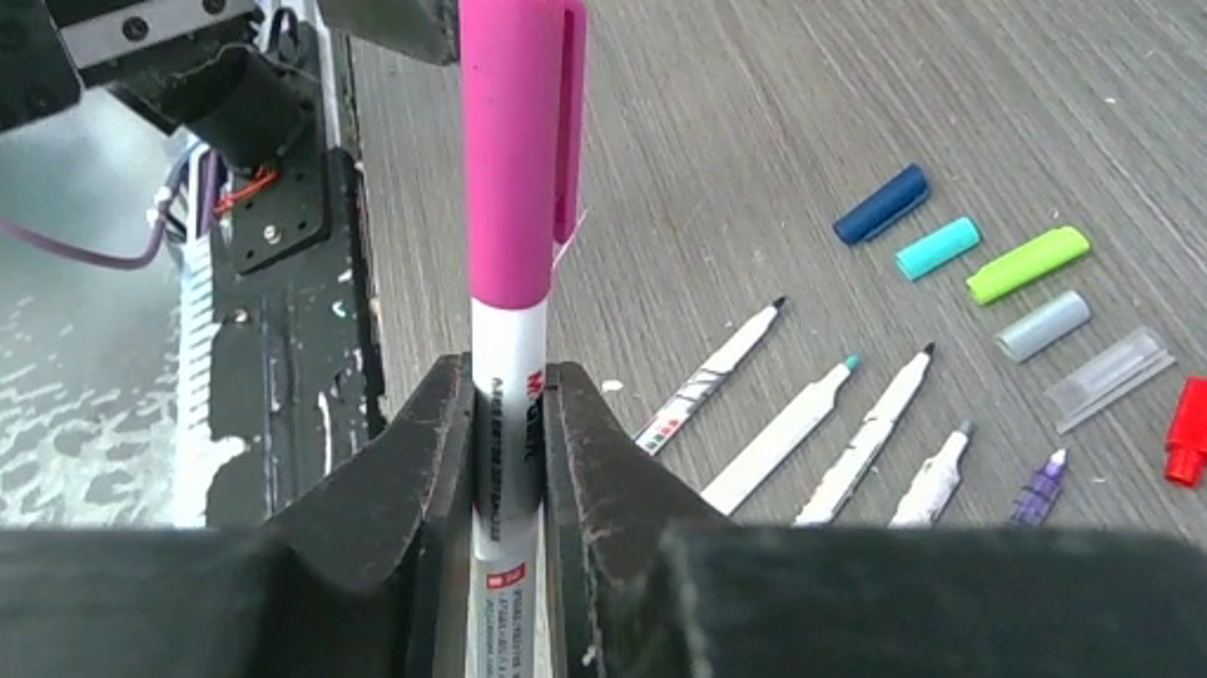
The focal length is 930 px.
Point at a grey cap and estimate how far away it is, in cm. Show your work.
Location: (1064, 315)
Endpoints: (1004, 352), (1086, 300)
Apparent size = sqrt((1086 - 1004)^2 + (352 - 300)^2) = 97 px
Actual size: about 3.3 cm
Distance from the camera = focal length * actual size / apparent size = 930 * 3.3 / 97 = 31.6 cm
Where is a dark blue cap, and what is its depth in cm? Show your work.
Location: (905, 187)
Endpoints: (841, 240), (924, 177)
Apparent size = sqrt((924 - 841)^2 + (240 - 177)^2) = 104 px
Actual size: about 4.1 cm
Distance from the camera = focal length * actual size / apparent size = 930 * 4.1 / 104 = 36.7 cm
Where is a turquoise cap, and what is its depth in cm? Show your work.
Location: (957, 235)
Endpoints: (900, 269), (977, 227)
Apparent size = sqrt((977 - 900)^2 + (269 - 227)^2) = 88 px
Actual size: about 3.3 cm
Distance from the camera = focal length * actual size / apparent size = 930 * 3.3 / 88 = 34.9 cm
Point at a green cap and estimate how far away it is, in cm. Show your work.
Location: (1064, 244)
Endpoints: (972, 292), (1081, 234)
Apparent size = sqrt((1081 - 972)^2 + (292 - 234)^2) = 123 px
Actual size: about 4.2 cm
Distance from the camera = focal length * actual size / apparent size = 930 * 4.2 / 123 = 31.8 cm
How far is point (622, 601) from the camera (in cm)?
4.6
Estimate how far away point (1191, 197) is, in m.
0.329
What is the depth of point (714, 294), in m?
0.405
